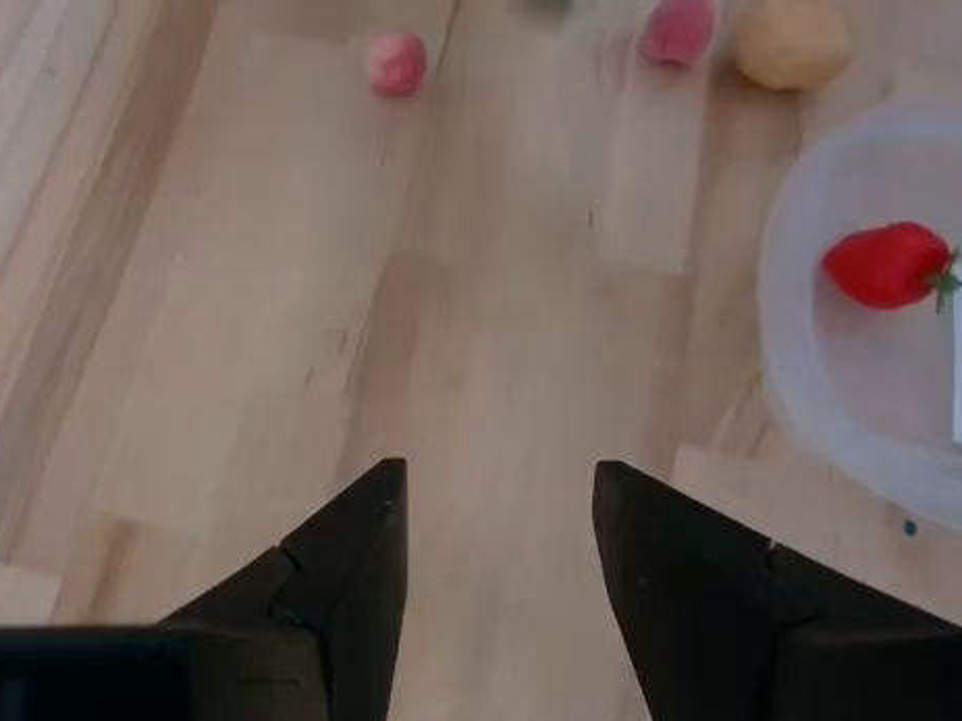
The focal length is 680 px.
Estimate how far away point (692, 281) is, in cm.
31.3
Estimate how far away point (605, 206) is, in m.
0.321
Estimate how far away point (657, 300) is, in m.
0.309
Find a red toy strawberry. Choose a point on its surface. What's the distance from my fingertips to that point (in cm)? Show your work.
Where the fingertips would meet: pixel (503, 498), depth ~ 11.0 cm
Red toy strawberry: pixel (890, 260), depth ~ 27.9 cm
Forward = object depth - fingertip depth = 27.9 - 11.0 = 16.9 cm
Right of the fingertips ~ 17.8 cm
Down from the fingertips ~ -6.9 cm
Total distance = sqrt(forward**2 + right**2 + down**2) = sqrt(16.9**2 + 17.8**2 + (-6.9)**2) = 25.5 cm
